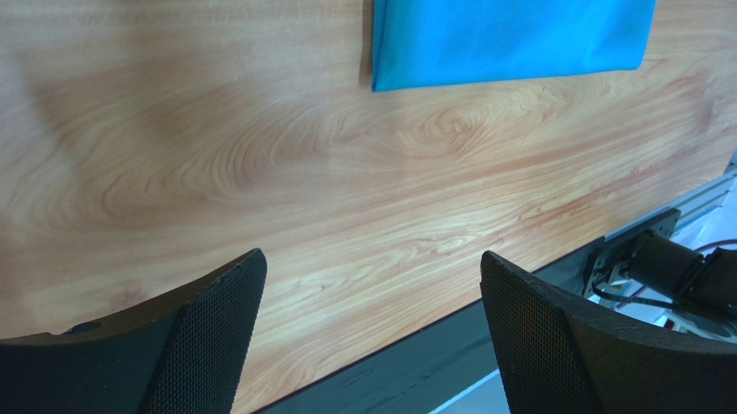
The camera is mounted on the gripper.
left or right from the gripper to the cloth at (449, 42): Right
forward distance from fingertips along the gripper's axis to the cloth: 4in
